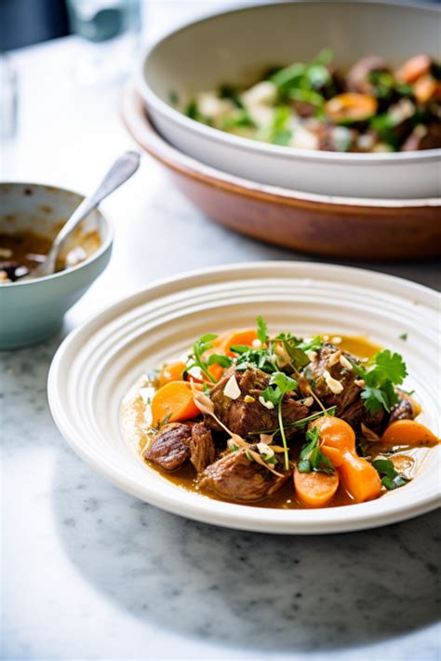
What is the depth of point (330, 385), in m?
0.867
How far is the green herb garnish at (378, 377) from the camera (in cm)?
87.6
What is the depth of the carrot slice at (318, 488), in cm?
80.4
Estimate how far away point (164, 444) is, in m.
0.839
